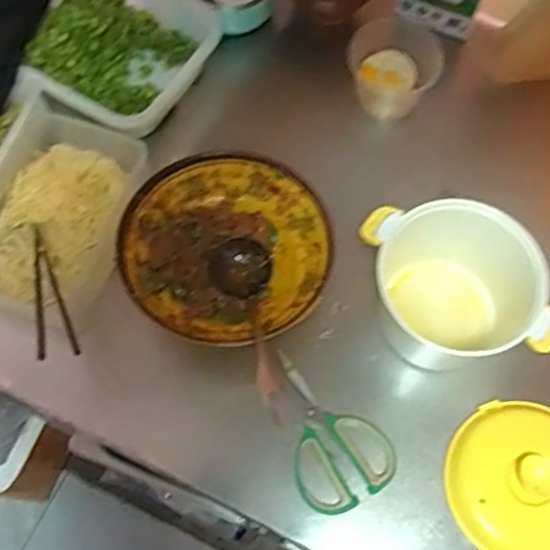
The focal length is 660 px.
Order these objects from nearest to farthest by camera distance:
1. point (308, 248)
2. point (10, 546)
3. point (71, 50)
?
point (308, 248), point (71, 50), point (10, 546)

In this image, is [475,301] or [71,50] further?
[71,50]

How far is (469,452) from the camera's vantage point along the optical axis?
2.255 ft

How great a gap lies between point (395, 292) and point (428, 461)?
19.6 cm

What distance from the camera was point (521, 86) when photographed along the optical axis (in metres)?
0.921

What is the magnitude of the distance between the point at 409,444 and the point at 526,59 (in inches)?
21.24

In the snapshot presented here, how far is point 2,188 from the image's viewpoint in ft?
2.556

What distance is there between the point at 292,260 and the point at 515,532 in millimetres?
377

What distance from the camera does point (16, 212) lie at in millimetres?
791

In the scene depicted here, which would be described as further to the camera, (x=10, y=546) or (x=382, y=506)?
(x=10, y=546)

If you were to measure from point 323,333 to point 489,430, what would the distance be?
21.3 centimetres

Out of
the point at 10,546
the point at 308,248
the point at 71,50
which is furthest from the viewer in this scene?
the point at 10,546

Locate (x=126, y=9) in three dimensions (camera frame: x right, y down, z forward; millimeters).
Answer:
(-192, -345, 913)

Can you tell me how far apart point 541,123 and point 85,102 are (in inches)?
24.13

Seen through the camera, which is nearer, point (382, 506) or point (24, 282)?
point (382, 506)

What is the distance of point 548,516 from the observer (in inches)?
25.61

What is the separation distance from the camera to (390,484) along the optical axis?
0.691m

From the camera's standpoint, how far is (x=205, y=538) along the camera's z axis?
1.367 meters

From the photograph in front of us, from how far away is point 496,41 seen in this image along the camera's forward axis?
88.3 cm

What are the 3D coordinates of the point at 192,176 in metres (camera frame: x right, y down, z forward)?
(-0.091, -0.109, 0.765)

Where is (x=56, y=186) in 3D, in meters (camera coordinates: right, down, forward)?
(-0.254, -0.101, 0.803)

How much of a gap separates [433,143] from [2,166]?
0.565m

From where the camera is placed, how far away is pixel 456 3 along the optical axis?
0.909 meters
